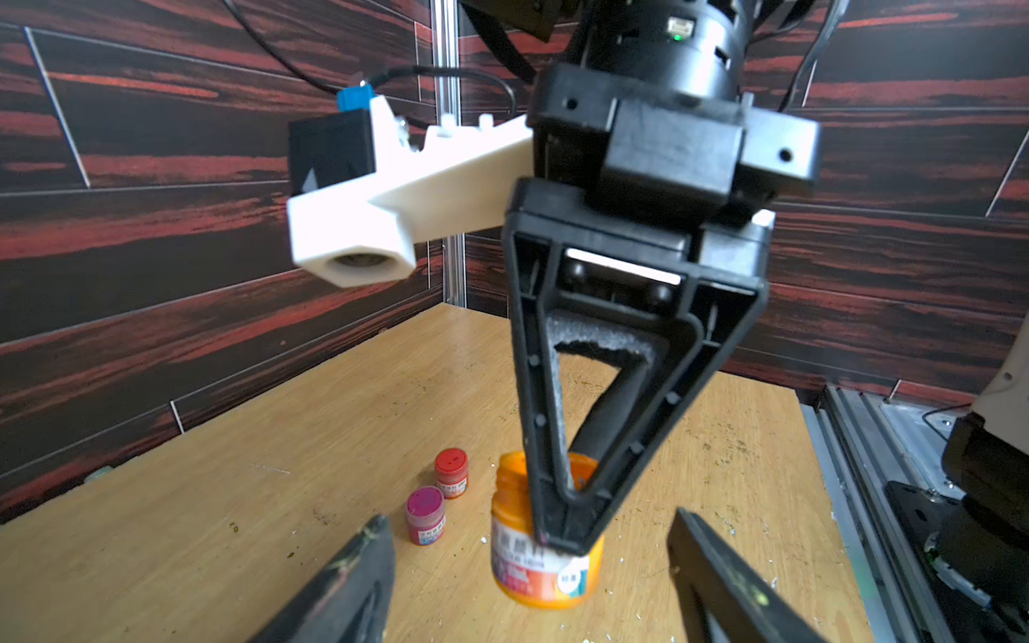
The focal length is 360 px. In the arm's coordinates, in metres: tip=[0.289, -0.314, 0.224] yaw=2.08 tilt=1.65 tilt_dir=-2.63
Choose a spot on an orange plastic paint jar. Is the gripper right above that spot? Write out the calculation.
Orange plastic paint jar: pixel (549, 573)
Where the gripper would land: (527, 534)
Error right in the image ≈ 0.007 m
Error up in the image ≈ -0.003 m
Image right, in the arm's axes = (cos(yaw), sin(yaw)) = (cos(2.08), sin(2.08)) = (-0.487, 0.873)
Image up, in the arm's axes = (-sin(yaw), cos(yaw)) = (-0.873, -0.487)
Move = error right × image right + error up × image up = 0.007 × (-0.487, 0.873) + (-0.003) × (-0.873, -0.487) = (-0.001, 0.008) m
Target = tip + move = (0.289, -0.314) + (-0.001, 0.008) = (0.288, -0.306) m
Length of the move = √((-0.001)² + 0.008²) = 0.008 m
Lined up (within 0.02 m)? 0.008 < 0.02, so yes
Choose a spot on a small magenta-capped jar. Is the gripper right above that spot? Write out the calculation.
Small magenta-capped jar: pixel (425, 515)
Where the gripper would land: (527, 534)
Error right in the image ≈ -0.082 m
Error up in the image ≈ 0.156 m
Image right, in the arm's axes = (cos(yaw), sin(yaw)) = (cos(2.08), sin(2.08)) = (-0.487, 0.873)
Image up, in the arm's axes = (-sin(yaw), cos(yaw)) = (-0.873, -0.487)
Move = error right × image right + error up × image up = -0.082 × (-0.487, 0.873) + 0.156 × (-0.873, -0.487) = (-0.096, -0.148) m
Target = tip + move = (0.289, -0.314) + (-0.096, -0.148) = (0.193, -0.462) m
Length of the move = √((-0.096)² + (-0.148)²) = 0.176 m
Lined up (within 0.02 m)? 0.176 ≥ 0.02, so no
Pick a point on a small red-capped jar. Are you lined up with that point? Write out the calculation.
Small red-capped jar: pixel (452, 472)
Where the gripper would land: (527, 534)
Error right in the image ≈ -0.070 m
Error up in the image ≈ 0.204 m
Image right, in the arm's axes = (cos(yaw), sin(yaw)) = (cos(2.08), sin(2.08)) = (-0.487, 0.873)
Image up, in the arm's axes = (-sin(yaw), cos(yaw)) = (-0.873, -0.487)
Move = error right × image right + error up × image up = -0.070 × (-0.487, 0.873) + 0.204 × (-0.873, -0.487) = (-0.144, -0.160) m
Target = tip + move = (0.289, -0.314) + (-0.144, -0.160) = (0.145, -0.474) m
Length of the move = √((-0.144)² + (-0.160)²) = 0.215 m
Lined up (within 0.02 m)? 0.215 ≥ 0.02, so no
